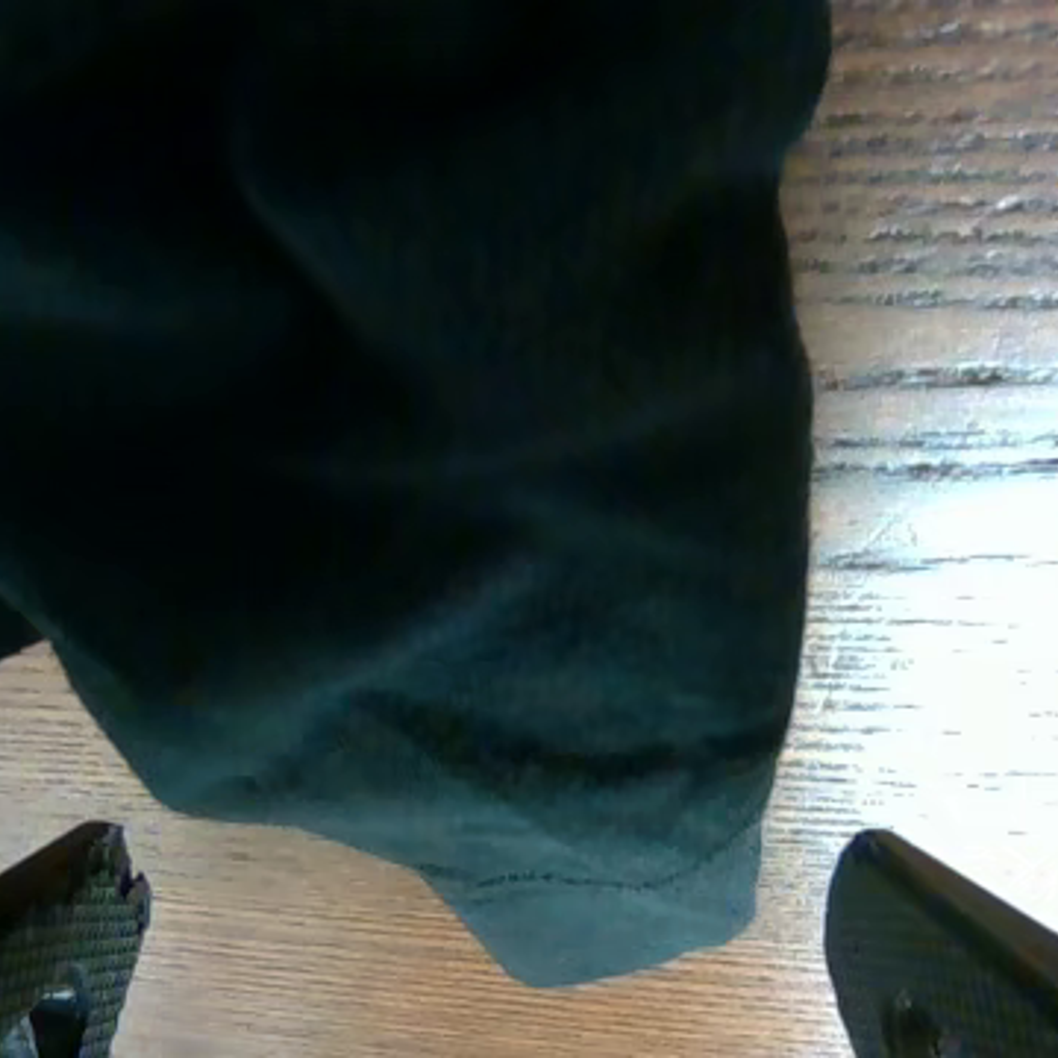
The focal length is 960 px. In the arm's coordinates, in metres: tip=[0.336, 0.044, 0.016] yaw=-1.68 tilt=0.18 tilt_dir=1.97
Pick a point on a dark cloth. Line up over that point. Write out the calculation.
Dark cloth: pixel (201, 336)
Going straight down, the gripper lands at: (487, 839)
Gap right in the image ≈ -0.024 m
Gap up in the image ≈ 0.052 m
Image right, in the arm's axes = (cos(yaw), sin(yaw)) = (cos(-1.68), sin(-1.68)) = (-0.109, -0.994)
Image up, in the arm's axes = (-sin(yaw), cos(yaw)) = (0.994, -0.109)
Move = gap right · image right + gap up · image up = -0.024 · (-0.109, -0.994) + 0.052 · (0.994, -0.109) = (0.054, 0.018) m
Goal = tip + move = (0.336, 0.044) + (0.054, 0.018) = (0.390, 0.062) m
Distance to move = √(0.054² + 0.018²) = 0.057 m
Lined up already (within 0.02 m)? 0.057 ≥ 0.02, so no
